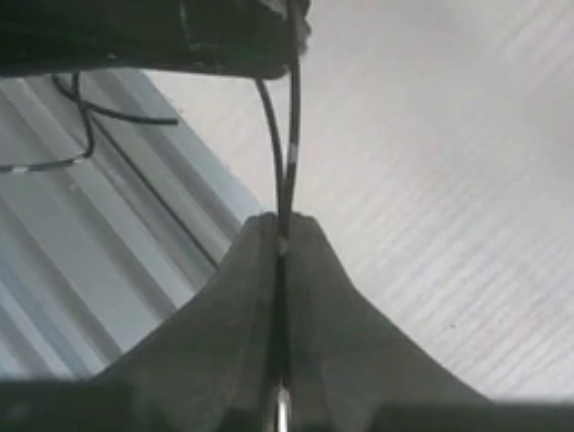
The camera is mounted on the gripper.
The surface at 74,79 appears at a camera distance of 311 millimeters.
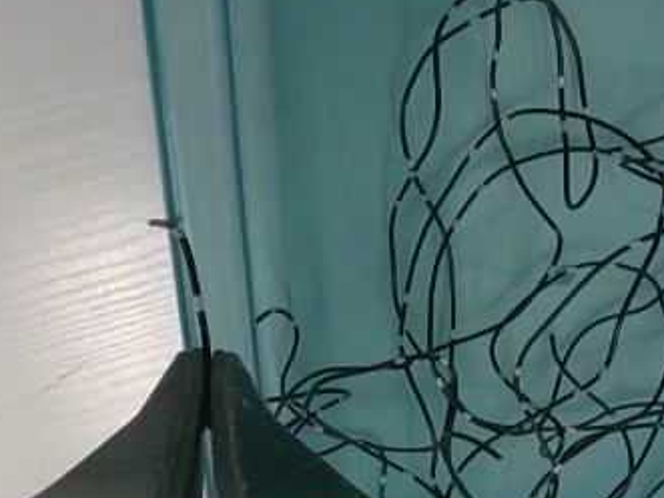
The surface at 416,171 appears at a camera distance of 241 millimeters.
